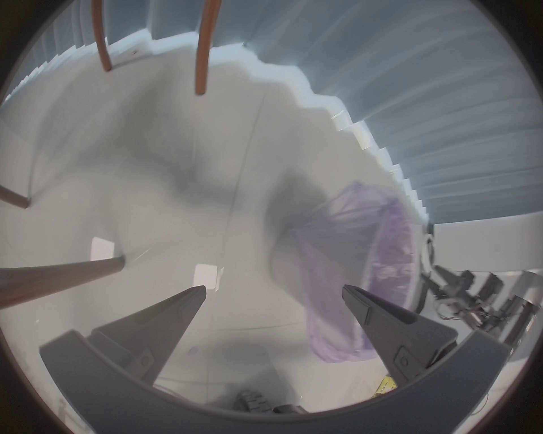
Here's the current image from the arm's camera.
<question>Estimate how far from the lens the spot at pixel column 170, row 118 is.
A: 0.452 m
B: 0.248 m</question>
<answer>B</answer>
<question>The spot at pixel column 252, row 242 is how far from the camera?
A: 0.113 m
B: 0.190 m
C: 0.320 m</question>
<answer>C</answer>
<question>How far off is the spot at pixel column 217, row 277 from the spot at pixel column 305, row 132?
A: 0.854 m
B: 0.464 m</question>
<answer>B</answer>
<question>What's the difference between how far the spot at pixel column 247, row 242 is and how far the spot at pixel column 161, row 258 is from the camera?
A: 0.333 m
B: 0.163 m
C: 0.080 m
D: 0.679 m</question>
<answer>C</answer>
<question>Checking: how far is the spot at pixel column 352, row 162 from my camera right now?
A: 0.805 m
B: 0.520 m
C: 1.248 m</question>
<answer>B</answer>
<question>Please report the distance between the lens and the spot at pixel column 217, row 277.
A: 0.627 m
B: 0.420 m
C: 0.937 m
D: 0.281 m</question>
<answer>D</answer>
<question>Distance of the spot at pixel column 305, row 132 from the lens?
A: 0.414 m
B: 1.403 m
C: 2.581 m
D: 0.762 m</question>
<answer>A</answer>
